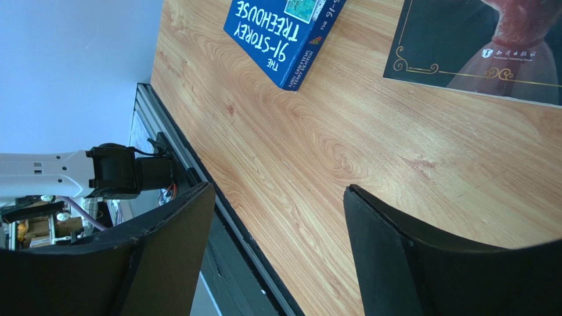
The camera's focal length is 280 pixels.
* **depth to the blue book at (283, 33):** 10.6 inches.
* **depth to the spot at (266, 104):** 13.1 inches.
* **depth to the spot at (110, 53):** 25.2 inches.
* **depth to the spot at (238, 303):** 15.6 inches.
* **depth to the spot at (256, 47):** 11.9 inches.
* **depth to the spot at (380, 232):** 3.7 inches.
